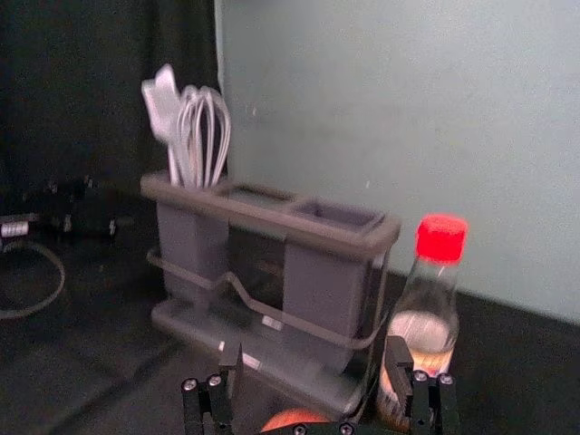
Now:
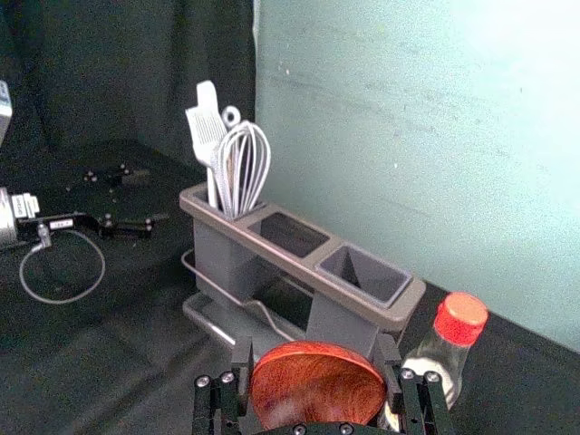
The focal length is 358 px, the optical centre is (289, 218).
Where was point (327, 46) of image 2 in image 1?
[288, 82]
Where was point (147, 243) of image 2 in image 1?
[111, 266]
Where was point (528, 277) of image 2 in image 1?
[517, 277]
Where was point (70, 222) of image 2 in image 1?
[24, 228]
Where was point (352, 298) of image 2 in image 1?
[324, 229]
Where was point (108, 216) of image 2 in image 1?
[66, 217]
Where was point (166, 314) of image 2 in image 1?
[133, 325]
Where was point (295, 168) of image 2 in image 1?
hidden
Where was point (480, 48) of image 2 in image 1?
[427, 63]
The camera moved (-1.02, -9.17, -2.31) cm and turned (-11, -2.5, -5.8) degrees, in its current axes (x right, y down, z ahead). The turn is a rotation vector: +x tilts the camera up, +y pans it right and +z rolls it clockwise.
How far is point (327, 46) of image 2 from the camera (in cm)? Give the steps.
In image 1: (288, 82)
Lens distortion: small
Corrected for the turn = (288, 82) rotated by (11, 2.5, 5.8) degrees = (323, -3)
Parallax in y = -3 - 46 = -49 px
Pixels from centre = -3 - 218 = -221 px
Depth = (focal length × move down - pixels from centre × move ahead) / parallax = (358 × (-9.17) - (-221) × (-2.31)) / (-49) = (-3282.86 - 510.51) / (-49) = -3793.37 / (-49) = 77.4 cm
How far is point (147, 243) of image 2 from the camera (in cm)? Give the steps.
In image 1: (111, 266)
Lens distortion: small
Corrected for the turn = (111, 266) rotated by (11, 2.5, 5.8) degrees = (130, 180)
Parallax in y = 180 - 243 = -63 px
Pixels from centre = 180 - 218 = -38 px
Depth = (focal length × move down - pixels from centre × move ahead) / parallax = (358 × (-9.17) - (-38) × (-2.31)) / (-63) = (-3282.86 - 87.78) / (-63) = -3370.64 / (-63) = 53.5 cm
